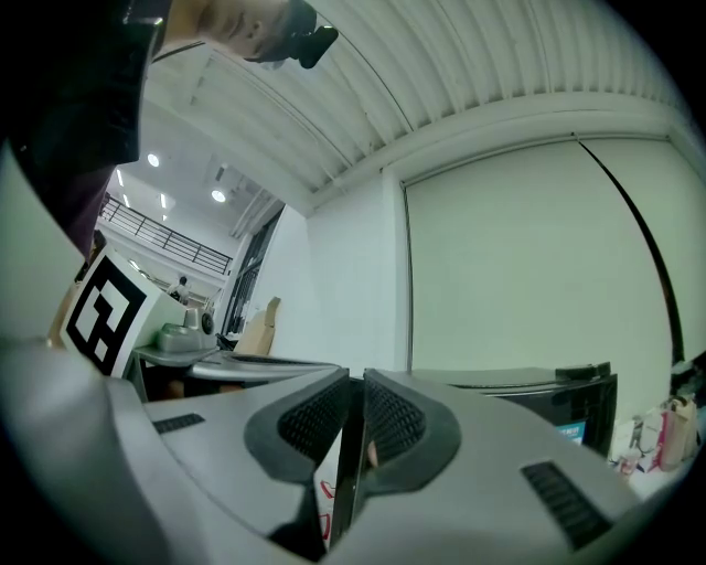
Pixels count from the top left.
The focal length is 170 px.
[request] what is distance of point (405, 174) to the camera
Roughly is fine. Reply in plain English.
[reply] About 1.3 m from the camera.
[request] Which is farther away in this picture, point (322, 259) or point (393, 355)? Reply in plain English.
[reply] Point (322, 259) is the more distant one.
[request] Estimate the distance that separates point (216, 227) and point (348, 262). Roughly is fine. Reply in plain English.
[reply] About 6.8 m apart.
